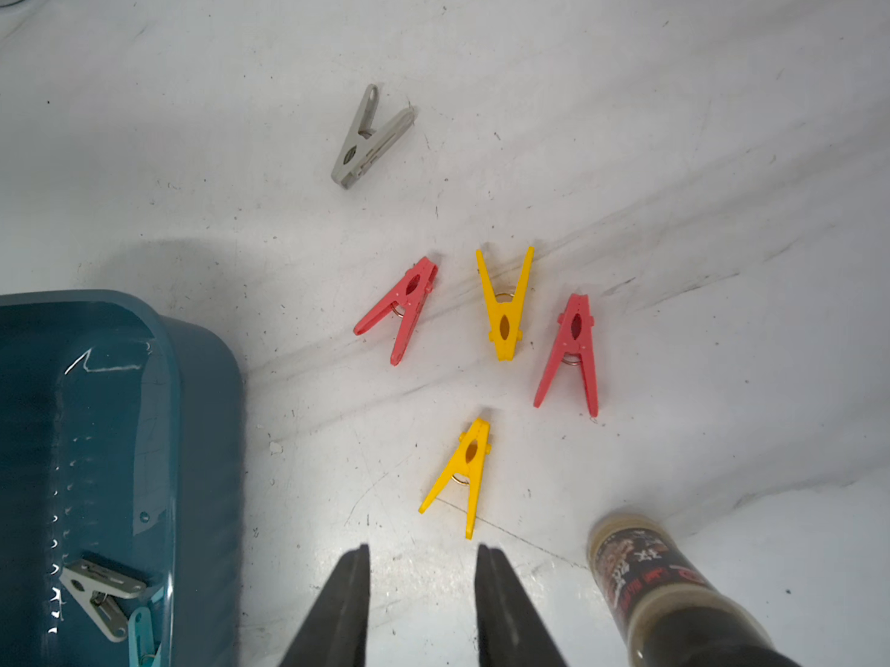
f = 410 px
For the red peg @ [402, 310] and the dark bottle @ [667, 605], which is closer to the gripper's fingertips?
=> The dark bottle
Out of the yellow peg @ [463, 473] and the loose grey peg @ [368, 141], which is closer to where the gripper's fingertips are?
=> The yellow peg
